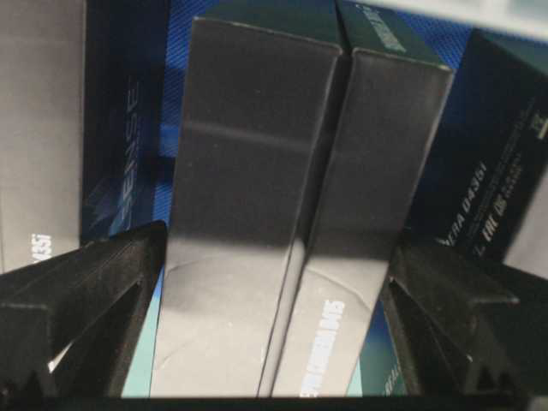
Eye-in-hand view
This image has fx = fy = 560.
camera range to the boxes at <248, 215> = 130 mm
spatial distance the surface at <64, 162> to the boxes at <248, 215> = 45 mm
the surface at <64, 132> range from camera = 127 mm
est. distance the surface at <268, 68> to the surface at <388, 150> = 31 mm
more distant: the surface at <268, 68> or the surface at <296, 359> = the surface at <296, 359>
